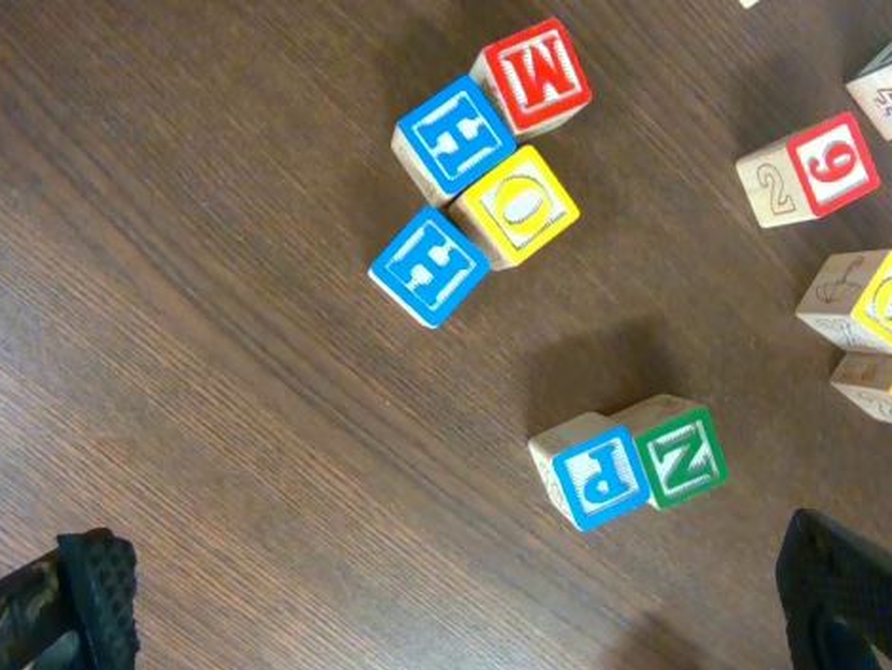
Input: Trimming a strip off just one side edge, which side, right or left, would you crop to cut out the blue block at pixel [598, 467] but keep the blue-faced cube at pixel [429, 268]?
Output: right
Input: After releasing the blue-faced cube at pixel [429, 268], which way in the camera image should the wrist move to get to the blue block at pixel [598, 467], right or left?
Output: right
